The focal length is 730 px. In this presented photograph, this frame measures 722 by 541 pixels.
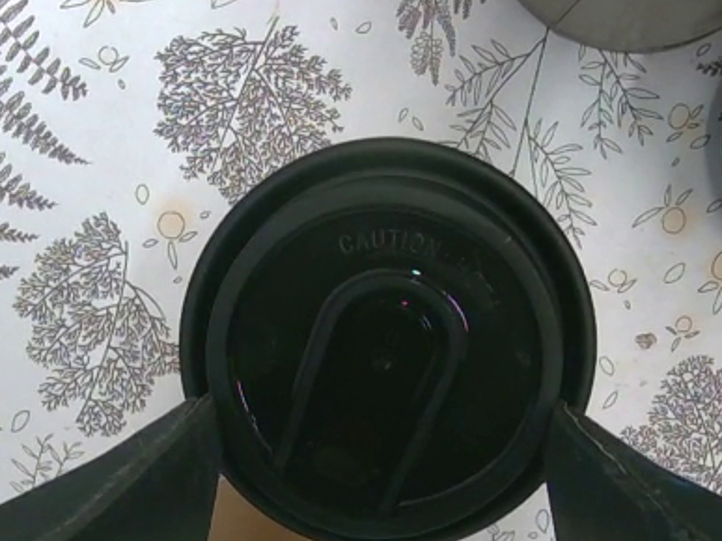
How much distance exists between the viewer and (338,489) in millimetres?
144

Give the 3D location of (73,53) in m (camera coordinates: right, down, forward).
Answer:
(-0.093, -0.070, 0.246)

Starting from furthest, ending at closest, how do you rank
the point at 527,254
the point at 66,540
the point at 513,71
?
the point at 513,71, the point at 527,254, the point at 66,540

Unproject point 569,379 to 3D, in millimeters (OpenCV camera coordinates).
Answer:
(42, 22, 145)

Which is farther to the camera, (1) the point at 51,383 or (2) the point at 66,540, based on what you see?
(1) the point at 51,383

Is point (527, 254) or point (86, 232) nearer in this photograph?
point (527, 254)

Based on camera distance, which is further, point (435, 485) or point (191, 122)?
point (191, 122)

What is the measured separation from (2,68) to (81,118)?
0.097 feet

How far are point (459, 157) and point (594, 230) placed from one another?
0.116 meters

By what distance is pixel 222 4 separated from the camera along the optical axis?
0.243m

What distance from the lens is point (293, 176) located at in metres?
0.150

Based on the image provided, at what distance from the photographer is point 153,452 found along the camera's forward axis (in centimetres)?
10.2

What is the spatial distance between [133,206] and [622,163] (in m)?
0.163

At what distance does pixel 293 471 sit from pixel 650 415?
15.5 cm

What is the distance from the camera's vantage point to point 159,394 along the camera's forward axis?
0.830 feet

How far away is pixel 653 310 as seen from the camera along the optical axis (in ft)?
0.804

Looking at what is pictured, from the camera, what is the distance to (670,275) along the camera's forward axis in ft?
0.800

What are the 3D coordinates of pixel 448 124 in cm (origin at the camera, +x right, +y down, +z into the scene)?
(2.9, -4.7, 24.3)

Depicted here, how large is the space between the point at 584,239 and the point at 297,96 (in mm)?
106

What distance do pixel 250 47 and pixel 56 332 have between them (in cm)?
11.6

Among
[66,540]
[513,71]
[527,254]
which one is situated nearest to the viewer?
[66,540]

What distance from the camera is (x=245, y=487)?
0.112m

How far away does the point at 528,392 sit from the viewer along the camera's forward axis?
141mm
